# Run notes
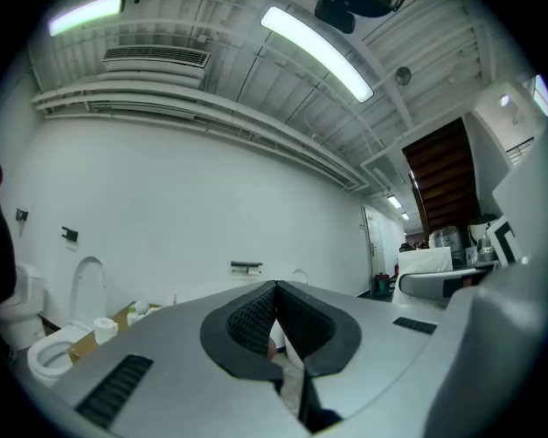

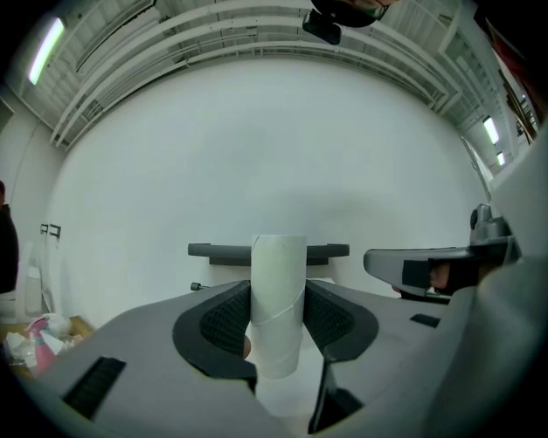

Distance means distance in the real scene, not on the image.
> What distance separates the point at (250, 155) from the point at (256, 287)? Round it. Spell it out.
Thirty-seven centimetres.
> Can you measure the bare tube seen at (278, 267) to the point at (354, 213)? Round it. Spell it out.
Thirty-two centimetres.
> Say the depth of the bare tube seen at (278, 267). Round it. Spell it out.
Ten centimetres.
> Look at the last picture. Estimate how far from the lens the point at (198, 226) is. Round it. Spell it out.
Thirty-one centimetres.
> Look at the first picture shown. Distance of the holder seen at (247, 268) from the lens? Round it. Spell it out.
One hundred thirty-four centimetres.
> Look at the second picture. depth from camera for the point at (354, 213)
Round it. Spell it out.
Thirty-three centimetres.
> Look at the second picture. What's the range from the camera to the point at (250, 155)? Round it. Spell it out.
Thirty-seven centimetres.
